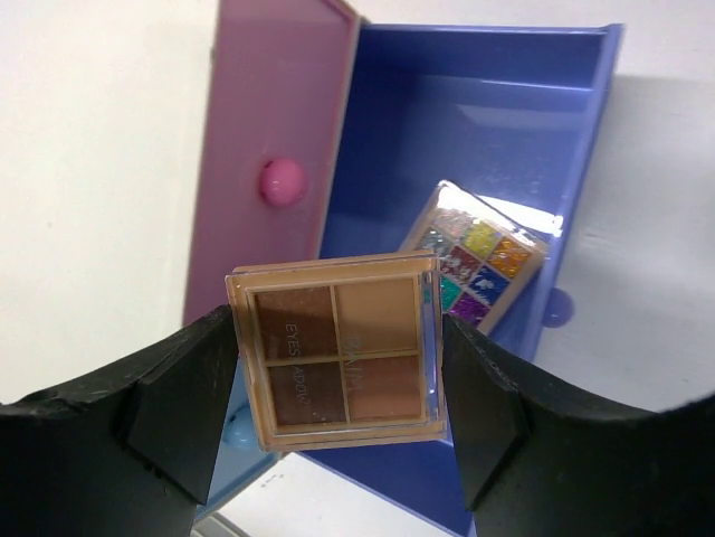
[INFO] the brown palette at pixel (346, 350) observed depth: 131 mm.
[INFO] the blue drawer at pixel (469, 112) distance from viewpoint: 251 mm.
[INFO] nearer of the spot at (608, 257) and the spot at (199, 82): The spot at (199, 82).
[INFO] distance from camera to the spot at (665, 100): 208 mm.
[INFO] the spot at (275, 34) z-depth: 151 mm.
